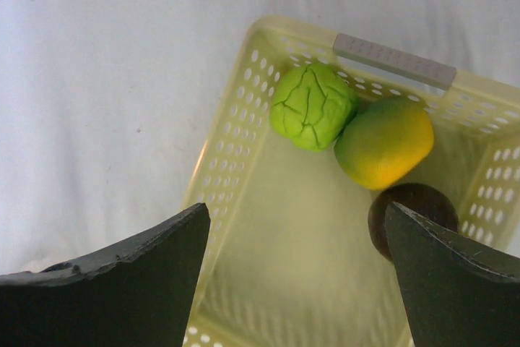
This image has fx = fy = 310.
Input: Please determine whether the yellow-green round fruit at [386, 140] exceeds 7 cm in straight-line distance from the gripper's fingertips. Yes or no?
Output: yes
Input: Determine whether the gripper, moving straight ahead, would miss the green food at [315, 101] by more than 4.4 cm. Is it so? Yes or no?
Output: no
